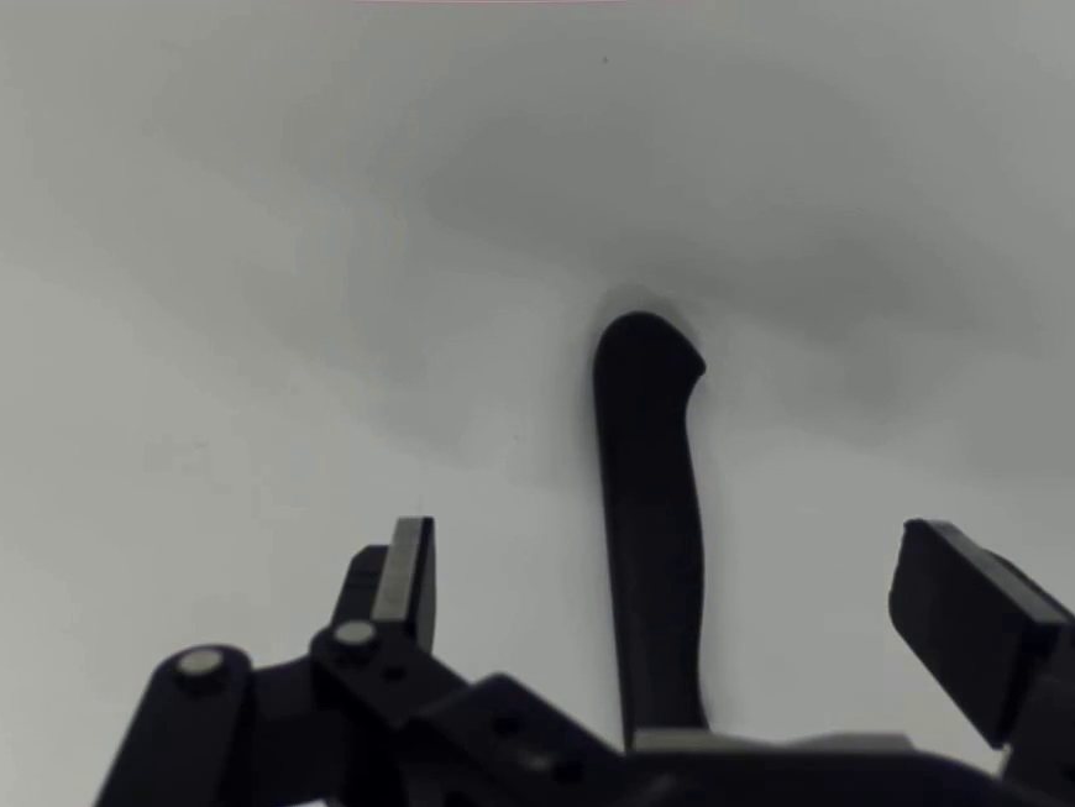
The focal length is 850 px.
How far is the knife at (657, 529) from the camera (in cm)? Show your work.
True span ≈ 2.1 cm
Edge pixels: (605, 531), (700, 529)
Span in the image = √((700 − 605)² + (531 − 529)²) = 95 px
Depth = focal length × true span / span in the image = 850 × 2.1 / 95 = 18.8 cm
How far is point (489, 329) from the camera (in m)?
0.186
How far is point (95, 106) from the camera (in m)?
0.179
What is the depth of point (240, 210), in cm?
18.2
